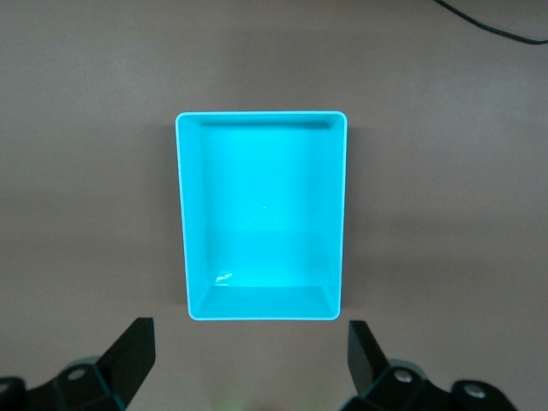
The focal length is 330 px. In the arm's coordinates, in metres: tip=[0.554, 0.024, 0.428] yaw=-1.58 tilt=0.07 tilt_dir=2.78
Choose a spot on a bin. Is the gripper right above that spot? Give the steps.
Bin: pixel (263, 215)
Spot straight below the gripper: (273, 198)
Offset right in the image ≈ -0.018 m
Offset up in the image ≈ -0.029 m
Image right, in the arm's axes = (cos(yaw), sin(yaw)) = (cos(-1.58), sin(-1.58)) = (-0.009, -1.000)
Image up, in the arm's axes = (-sin(yaw), cos(yaw)) = (1.000, -0.009)
Move = offset right · image right + offset up · image up = -0.018 · (-0.009, -1.000) + (-0.029) · (1.000, -0.009) = (-0.029, 0.018) m
Target = tip + move = (0.554, 0.024) + (-0.029, 0.018) = (0.525, 0.042) m
Length of the move = √((-0.029)² + 0.018²) = 0.034 m
Lined up (within 0.02 m)? 0.034 ≥ 0.02, so no
